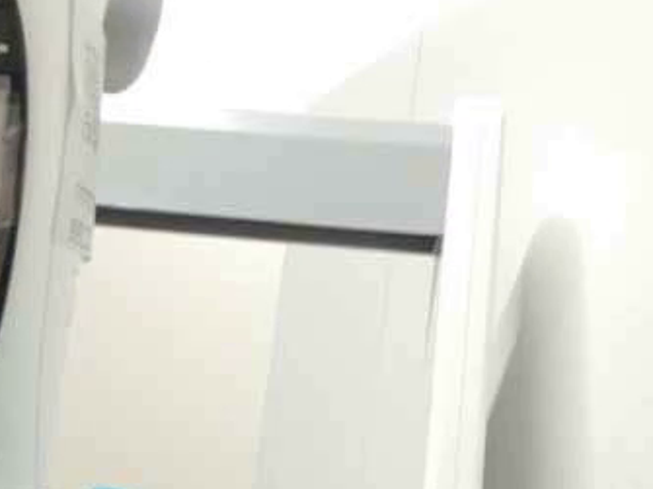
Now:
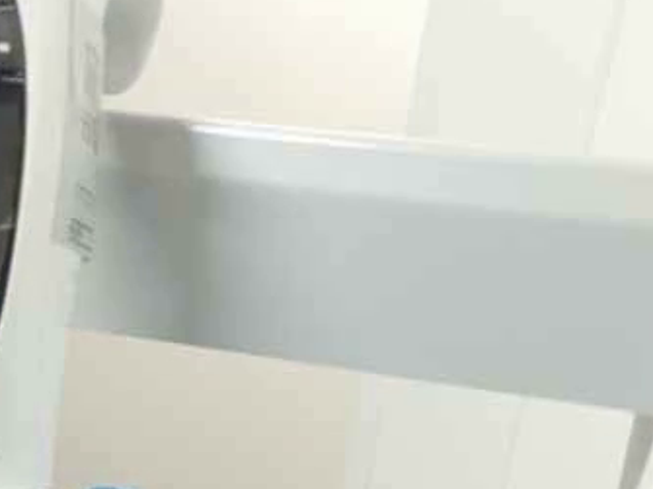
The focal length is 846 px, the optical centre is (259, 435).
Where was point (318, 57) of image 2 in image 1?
[206, 268]
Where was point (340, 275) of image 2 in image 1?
[267, 170]
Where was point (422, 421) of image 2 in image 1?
[308, 420]
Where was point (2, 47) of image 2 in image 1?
moved
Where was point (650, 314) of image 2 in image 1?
[431, 184]
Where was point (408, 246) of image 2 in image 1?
[304, 154]
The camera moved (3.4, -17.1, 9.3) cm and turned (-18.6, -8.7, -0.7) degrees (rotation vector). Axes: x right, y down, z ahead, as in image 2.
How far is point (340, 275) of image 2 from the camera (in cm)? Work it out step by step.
Match in image 1: (267, 170)
Lens distortion: small
Corrected for the turn = (267, 170) rotated by (18.6, 8.7, 0.7) degrees = (417, -186)
Shift in y = -186 − 275 = -461 px
Pixels from centre = -186 − 435 = -621 px
Depth = (focal length × move down − pixels from centre × move ahead) / shift = (846 × (-17.1) − (-621) × 9.3) / (-461) = (-14466.6 − (-5775.3)) / (-461) = -8691.3 / (-461) = 18.9 cm
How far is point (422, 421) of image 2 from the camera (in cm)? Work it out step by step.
Match in image 1: (308, 420)
Lens distortion: small
Corrected for the turn = (308, 420) rotated by (18.6, 8.7, 0.7) degrees = (449, 131)
Shift in y = 131 − 421 = -290 px
Pixels from centre = 131 − 435 = -304 px
Depth = (focal length × move down − pixels from centre × move ahead) / shift = (846 × (-17.1) − (-304) × 9.3) / (-290) = (-14466.6 − (-2827.2)) / (-290) = -11639.4 / (-290) = 40.1 cm
